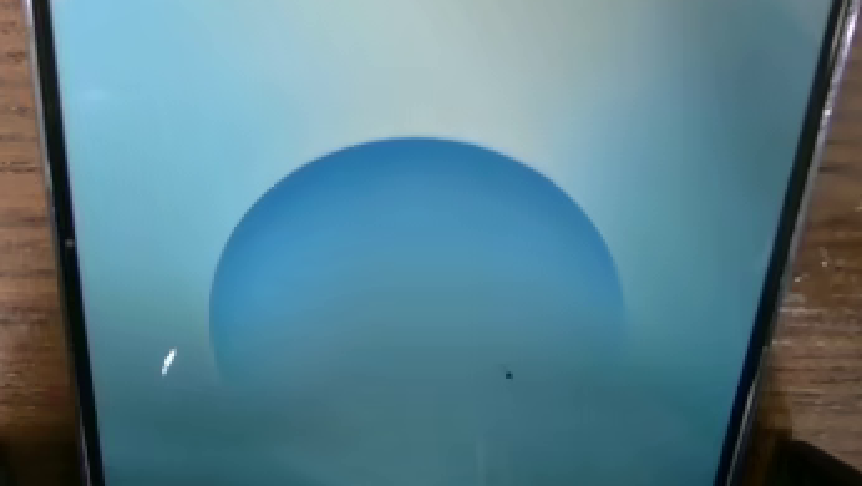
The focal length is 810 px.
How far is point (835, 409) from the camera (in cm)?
9.3
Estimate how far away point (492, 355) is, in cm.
8.5
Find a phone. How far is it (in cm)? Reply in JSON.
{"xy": [439, 48], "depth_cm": 7.3}
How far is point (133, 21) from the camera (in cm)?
7.2
